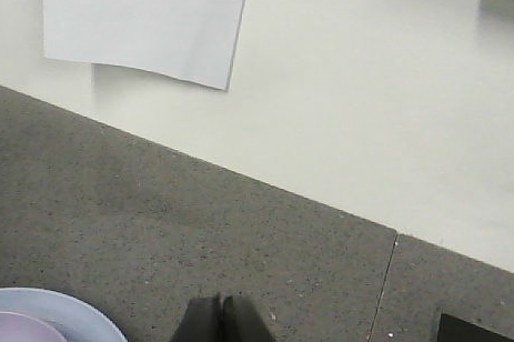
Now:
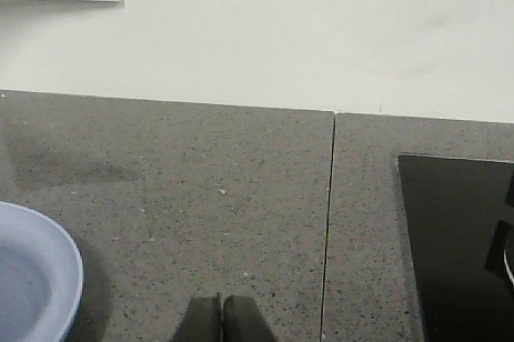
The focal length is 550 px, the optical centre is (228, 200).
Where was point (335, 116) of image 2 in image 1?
[397, 237]
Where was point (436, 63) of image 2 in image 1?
[505, 225]
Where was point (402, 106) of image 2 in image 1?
[463, 247]
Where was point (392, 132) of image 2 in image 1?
[445, 274]
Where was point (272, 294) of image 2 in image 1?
out of view
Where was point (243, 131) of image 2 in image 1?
[307, 237]
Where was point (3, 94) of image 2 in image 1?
[104, 132]
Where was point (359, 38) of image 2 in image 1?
[437, 182]
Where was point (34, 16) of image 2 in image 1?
[145, 77]
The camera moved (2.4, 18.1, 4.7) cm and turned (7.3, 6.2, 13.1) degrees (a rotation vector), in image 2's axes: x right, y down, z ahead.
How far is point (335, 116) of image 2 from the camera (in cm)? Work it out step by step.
Match in image 1: (397, 237)
Lens distortion: small
Corrected for the turn = (397, 237) rotated by (-7.3, -6.2, -13.1) degrees = (348, 274)
Parallax in y = 274 - 116 = 158 px
Pixels from centre = 274 - 200 = 74 px
Depth = (focal length * move down - pixels from centre * move ahead) / parallax = (550 * 18.1 - 74 * 4.7) / 158 = (9955 - 347.8) / 158 = 9607.2 / 158 = 60.8 cm
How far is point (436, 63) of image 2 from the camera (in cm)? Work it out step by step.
Match in image 1: (505, 225)
Lens distortion: small
Corrected for the turn = (505, 225) rotated by (-7.3, -6.2, -13.1) degrees = (442, 238)
Parallax in y = 238 - 63 = 175 px
Pixels from centre = 238 - 200 = 38 px
Depth = (focal length * move down - pixels from centre * move ahead) / parallax = (550 * 18.1 - 38 * 4.7) / 175 = (9955 - 178.6) / 175 = 9776.4 / 175 = 55.9 cm
